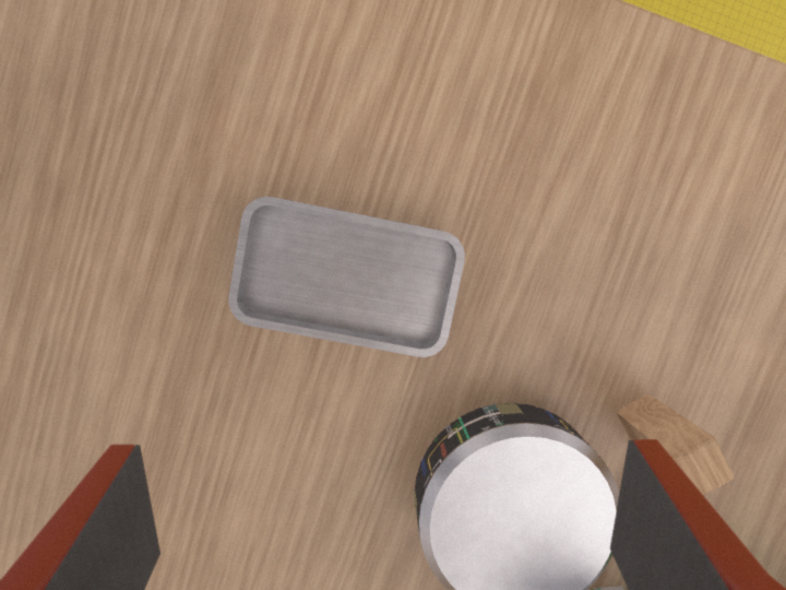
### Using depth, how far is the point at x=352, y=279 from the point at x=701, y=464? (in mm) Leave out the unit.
154

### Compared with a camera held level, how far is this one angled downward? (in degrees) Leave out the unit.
82

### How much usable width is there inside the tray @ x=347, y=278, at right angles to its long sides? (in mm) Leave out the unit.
47

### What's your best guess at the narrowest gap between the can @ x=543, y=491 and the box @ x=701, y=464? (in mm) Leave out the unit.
19

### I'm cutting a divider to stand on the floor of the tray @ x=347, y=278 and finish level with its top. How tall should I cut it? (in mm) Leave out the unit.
12

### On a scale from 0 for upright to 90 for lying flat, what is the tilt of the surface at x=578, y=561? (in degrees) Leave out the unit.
90

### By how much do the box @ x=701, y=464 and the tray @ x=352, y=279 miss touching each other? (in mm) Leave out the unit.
88

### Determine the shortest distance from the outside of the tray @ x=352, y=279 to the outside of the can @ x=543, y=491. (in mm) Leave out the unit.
34

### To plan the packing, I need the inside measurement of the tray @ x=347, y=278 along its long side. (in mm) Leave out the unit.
86

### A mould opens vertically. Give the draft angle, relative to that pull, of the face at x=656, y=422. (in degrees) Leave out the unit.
0

